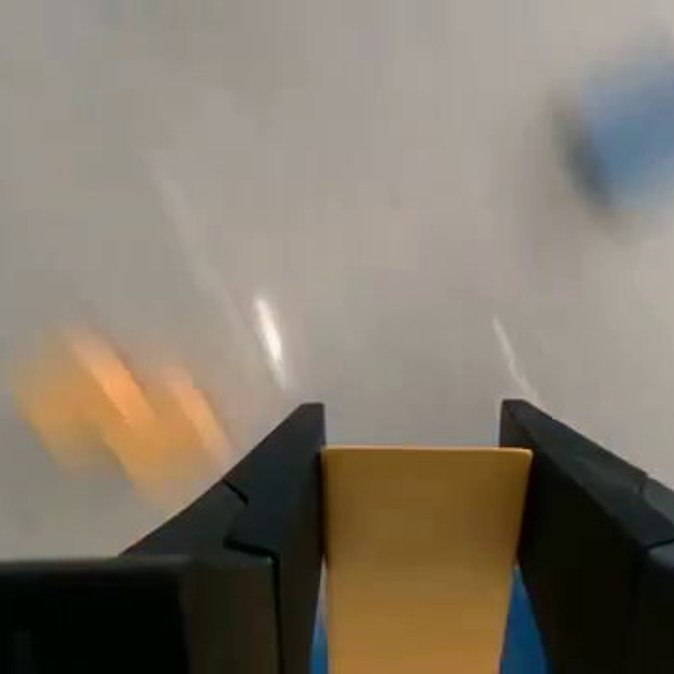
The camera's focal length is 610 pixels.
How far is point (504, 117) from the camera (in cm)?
25.0
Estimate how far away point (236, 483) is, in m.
0.074
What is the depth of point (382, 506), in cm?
8.7
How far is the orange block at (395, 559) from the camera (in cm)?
9.0
